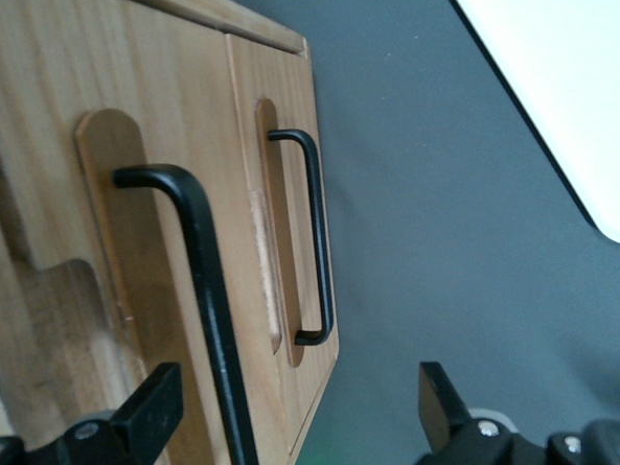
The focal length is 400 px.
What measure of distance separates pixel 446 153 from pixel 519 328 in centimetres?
19.5

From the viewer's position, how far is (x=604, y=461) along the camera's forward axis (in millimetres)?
81

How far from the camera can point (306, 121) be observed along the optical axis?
367 millimetres

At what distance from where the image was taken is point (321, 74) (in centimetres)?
38.8

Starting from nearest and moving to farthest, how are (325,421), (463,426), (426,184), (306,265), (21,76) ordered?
1. (463,426)
2. (21,76)
3. (306,265)
4. (426,184)
5. (325,421)

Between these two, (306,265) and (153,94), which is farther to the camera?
(306,265)

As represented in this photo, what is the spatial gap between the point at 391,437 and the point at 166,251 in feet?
1.438

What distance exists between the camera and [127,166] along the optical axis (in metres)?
0.153

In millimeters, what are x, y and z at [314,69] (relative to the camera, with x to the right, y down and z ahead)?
(4, -158, 389)

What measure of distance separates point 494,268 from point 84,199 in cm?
36.6

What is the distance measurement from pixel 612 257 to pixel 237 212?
34.0cm

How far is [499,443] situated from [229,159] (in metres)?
0.194

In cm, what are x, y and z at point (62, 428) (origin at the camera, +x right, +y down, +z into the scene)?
(-7.9, 6.3, 13.0)

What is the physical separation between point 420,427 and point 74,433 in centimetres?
46.6

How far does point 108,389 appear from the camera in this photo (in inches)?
5.84

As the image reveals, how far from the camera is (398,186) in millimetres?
398

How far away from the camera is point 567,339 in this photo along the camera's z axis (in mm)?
392

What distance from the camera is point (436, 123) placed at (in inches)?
14.50

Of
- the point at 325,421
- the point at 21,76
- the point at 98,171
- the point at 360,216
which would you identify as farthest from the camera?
the point at 325,421

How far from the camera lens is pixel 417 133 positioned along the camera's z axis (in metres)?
0.376

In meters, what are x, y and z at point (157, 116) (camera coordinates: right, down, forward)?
(-0.066, -0.050, 0.175)

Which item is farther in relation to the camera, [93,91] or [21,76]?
[93,91]

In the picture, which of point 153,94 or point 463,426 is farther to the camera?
point 153,94
